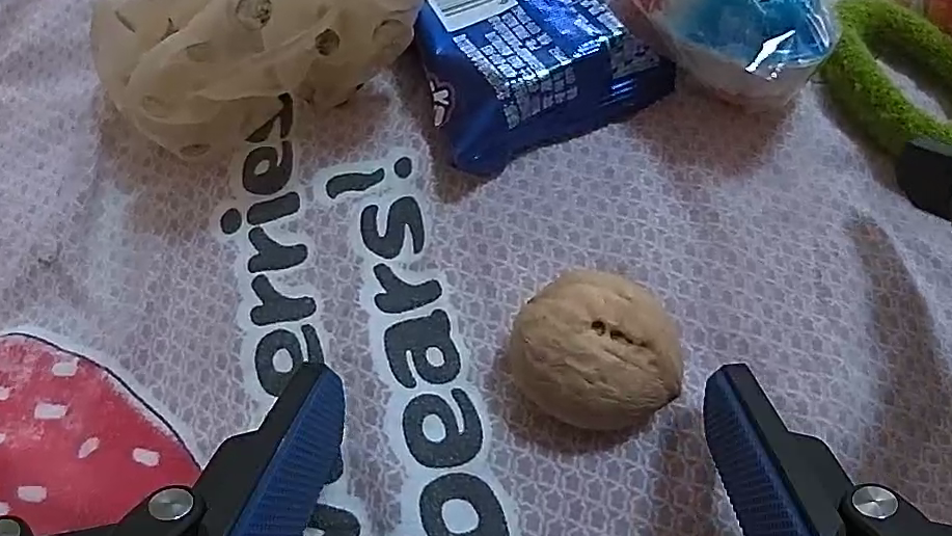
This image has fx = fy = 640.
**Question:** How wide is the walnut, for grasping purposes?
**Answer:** 3.5 cm wide.

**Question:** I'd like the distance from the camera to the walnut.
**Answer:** Somewhere near 11.5 cm.

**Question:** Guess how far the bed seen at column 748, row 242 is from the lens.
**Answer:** The depth is 15.2 cm.

